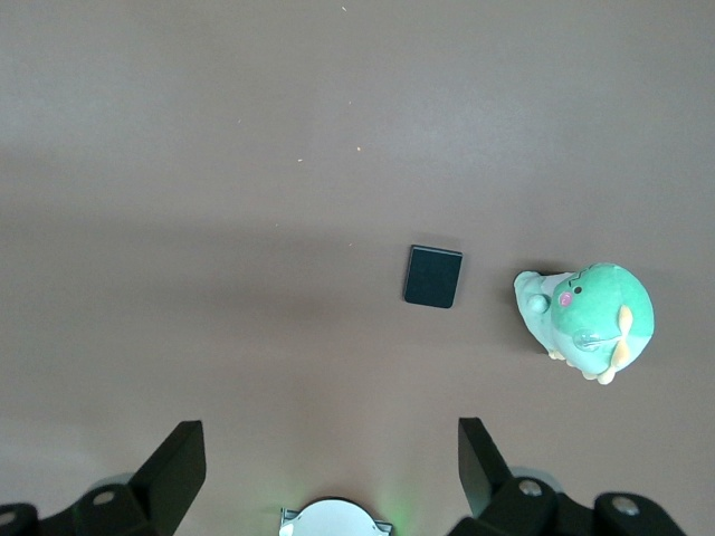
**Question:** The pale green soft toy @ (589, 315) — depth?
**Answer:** 18.0 inches

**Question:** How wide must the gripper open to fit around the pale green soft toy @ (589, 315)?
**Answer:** 6.0 inches

